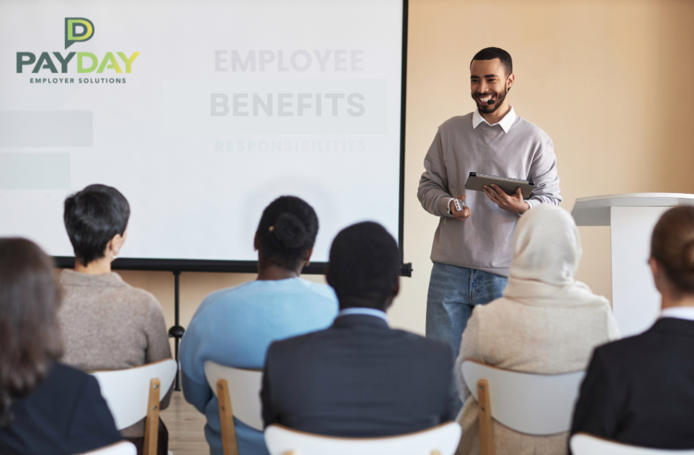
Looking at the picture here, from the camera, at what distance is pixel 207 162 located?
327cm

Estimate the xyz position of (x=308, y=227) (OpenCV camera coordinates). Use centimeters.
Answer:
(-11, 0, 155)

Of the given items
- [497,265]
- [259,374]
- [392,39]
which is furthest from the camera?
[392,39]

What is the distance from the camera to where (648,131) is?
137 inches

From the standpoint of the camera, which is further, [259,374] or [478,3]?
[478,3]

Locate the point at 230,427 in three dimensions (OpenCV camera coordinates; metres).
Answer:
(-0.30, 0.51, 1.39)

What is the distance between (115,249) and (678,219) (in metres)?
1.43

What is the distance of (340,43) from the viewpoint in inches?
127

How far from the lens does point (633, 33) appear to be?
3453 millimetres

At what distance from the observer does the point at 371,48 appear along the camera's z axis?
3.20 metres

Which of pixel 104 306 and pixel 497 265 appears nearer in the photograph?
pixel 104 306

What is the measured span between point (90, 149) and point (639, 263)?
117 inches

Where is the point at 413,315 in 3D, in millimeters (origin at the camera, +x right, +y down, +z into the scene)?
(433, 579, 3602)

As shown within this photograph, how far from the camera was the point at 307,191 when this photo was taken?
3.26m

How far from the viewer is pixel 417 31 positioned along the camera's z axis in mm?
3537

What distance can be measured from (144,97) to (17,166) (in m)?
0.89

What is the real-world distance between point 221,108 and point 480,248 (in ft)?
5.94

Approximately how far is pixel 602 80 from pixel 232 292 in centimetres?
301

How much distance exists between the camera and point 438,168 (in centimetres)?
246

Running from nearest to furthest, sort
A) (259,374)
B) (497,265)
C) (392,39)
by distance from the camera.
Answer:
(259,374)
(497,265)
(392,39)

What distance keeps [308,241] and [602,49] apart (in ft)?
9.28

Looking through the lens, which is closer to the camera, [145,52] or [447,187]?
[447,187]

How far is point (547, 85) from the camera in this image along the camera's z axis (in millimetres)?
3494
